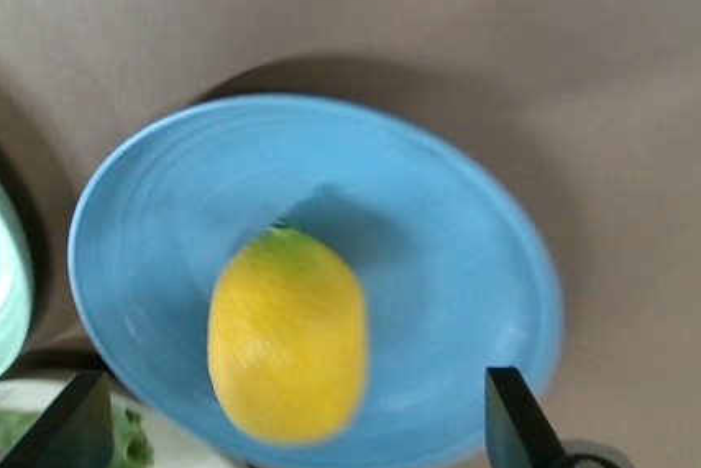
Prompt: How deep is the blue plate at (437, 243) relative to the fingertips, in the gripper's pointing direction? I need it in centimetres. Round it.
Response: 10cm from the fingertips.

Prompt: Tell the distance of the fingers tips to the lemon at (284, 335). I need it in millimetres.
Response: It measures 71mm.

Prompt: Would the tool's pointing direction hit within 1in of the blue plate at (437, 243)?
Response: No.

